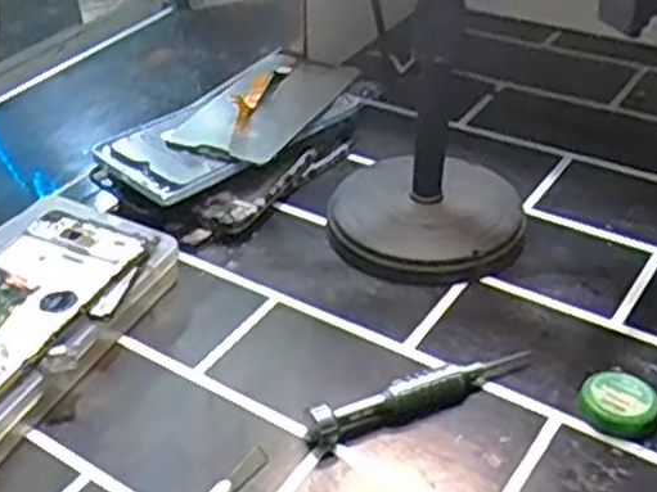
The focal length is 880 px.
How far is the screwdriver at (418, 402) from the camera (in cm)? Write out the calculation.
Opposite edges: (308, 432), (527, 358)
Real size across the view ≈ 10.4 cm
Size in pixels = √((527 - 308)² + (432 - 358)²) = 231 px
Distance from the camera = focal length × real size / size in pixels = 880 × 10.4 / 231 = 39.6 cm
